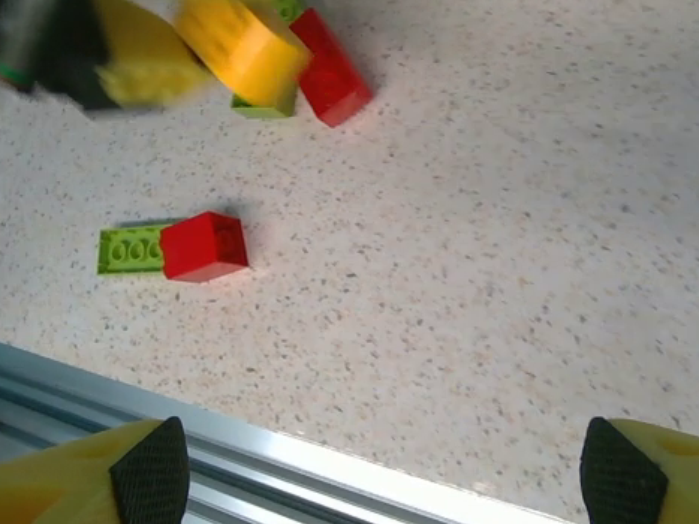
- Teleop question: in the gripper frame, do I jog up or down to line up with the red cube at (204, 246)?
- Move down.
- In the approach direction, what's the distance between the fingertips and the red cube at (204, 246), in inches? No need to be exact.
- 9 inches forward.
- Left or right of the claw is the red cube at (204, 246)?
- I'd say left.
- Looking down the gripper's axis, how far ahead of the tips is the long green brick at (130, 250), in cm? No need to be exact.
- About 27 centimeters, forward only.
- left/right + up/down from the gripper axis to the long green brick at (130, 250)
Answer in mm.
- You'd move 163 millimeters left and 110 millimeters down.
